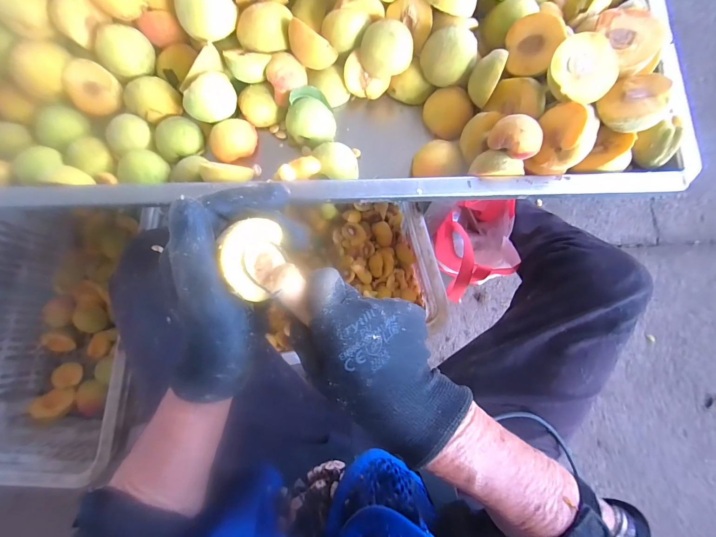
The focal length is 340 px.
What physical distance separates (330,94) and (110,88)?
26.1 cm

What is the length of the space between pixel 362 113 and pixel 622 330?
407 mm

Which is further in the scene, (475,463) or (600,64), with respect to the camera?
(600,64)

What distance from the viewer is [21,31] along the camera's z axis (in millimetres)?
374

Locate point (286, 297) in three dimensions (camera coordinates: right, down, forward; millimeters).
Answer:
(-46, 19, 216)

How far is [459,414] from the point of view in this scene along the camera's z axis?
8.45 inches

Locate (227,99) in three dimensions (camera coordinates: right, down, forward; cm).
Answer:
(-15.6, -20.1, 40.2)

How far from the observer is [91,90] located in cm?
39.6

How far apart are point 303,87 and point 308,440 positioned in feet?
1.313

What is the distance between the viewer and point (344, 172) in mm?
388

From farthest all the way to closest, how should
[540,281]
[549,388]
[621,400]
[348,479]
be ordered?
[621,400]
[540,281]
[549,388]
[348,479]

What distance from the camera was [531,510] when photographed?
0.219 meters

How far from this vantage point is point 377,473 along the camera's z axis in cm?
29.4

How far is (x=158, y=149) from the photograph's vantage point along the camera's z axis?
0.406 m

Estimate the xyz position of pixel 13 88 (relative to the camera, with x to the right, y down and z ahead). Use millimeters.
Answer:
(-411, -215, 403)

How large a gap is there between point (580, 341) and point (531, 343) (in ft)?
0.169

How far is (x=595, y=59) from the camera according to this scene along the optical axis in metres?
0.335

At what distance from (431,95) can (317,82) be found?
143 mm

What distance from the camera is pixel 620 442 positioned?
731 mm

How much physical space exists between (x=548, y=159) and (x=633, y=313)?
8.12 inches

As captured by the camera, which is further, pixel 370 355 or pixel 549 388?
pixel 549 388

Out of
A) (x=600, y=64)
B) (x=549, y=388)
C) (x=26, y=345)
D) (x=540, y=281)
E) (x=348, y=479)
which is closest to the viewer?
(x=348, y=479)

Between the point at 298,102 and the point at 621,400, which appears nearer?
the point at 298,102
